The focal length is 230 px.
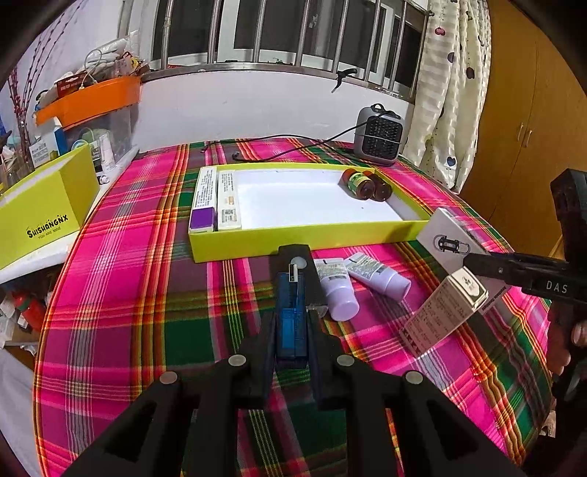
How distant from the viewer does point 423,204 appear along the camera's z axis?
1.154 ft

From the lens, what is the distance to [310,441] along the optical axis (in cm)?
10.4

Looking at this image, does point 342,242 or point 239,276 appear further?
point 342,242

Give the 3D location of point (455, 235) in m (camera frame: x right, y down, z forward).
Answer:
(0.154, -0.021, 0.168)

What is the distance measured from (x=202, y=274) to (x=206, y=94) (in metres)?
0.617

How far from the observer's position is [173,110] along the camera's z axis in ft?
1.634

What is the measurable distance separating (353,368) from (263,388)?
0.033 m

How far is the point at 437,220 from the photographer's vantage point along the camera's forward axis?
0.596 feet

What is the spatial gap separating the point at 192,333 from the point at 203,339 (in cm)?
1.0

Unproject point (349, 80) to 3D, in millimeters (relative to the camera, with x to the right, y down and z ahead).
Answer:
(210, -639, 606)

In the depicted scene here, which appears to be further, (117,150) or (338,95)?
(338,95)

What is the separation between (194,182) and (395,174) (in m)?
0.417

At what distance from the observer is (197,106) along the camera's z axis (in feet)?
1.715

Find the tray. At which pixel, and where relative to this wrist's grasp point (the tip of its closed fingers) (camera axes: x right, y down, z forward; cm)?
(293, 240), offset (0.3, -5.0, 7.8)

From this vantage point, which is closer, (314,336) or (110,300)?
(314,336)

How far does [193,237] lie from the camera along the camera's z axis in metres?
0.175

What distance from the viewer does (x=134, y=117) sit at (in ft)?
1.492

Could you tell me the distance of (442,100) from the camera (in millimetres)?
586
